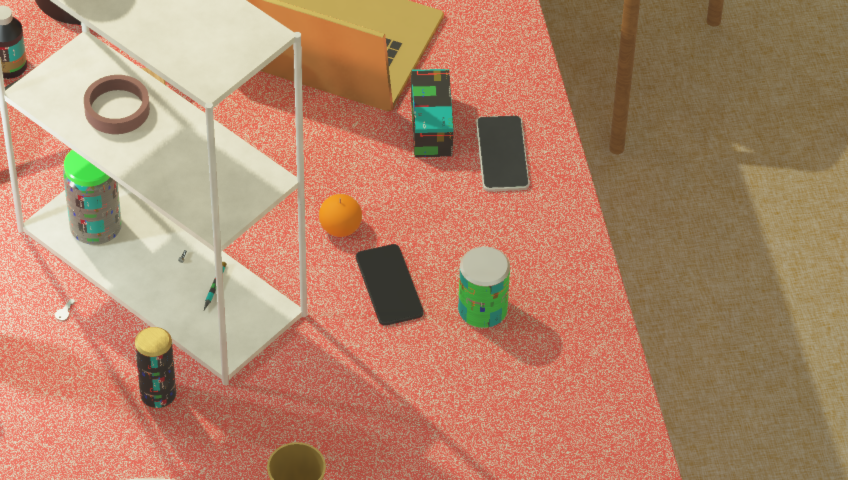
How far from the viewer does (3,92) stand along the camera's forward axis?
423.4 cm

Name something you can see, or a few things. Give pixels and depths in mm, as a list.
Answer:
- phone (502,153): 4586 mm
- laptop (353,47): 4518 mm

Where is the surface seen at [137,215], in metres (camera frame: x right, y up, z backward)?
(-0.438, 0.037, -4.491)

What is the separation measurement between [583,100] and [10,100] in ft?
5.028

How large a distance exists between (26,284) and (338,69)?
59.8cm

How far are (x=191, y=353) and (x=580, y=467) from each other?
0.599 m

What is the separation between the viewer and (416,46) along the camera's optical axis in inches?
185.85

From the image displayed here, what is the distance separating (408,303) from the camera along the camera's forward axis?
173.12 inches

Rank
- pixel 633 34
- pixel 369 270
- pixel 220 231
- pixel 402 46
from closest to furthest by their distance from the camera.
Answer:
pixel 220 231 → pixel 369 270 → pixel 402 46 → pixel 633 34

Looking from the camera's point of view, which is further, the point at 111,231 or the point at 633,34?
the point at 633,34

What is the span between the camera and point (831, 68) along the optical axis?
5.541 meters

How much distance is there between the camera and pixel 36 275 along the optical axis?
4429 millimetres

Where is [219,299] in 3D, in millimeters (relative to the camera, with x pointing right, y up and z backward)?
(-289, -84, -4147)

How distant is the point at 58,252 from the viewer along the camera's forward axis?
174.92 inches

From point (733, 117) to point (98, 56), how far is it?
157.2 cm

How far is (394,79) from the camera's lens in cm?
467.5

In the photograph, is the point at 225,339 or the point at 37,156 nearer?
the point at 225,339

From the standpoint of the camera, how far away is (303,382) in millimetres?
4312
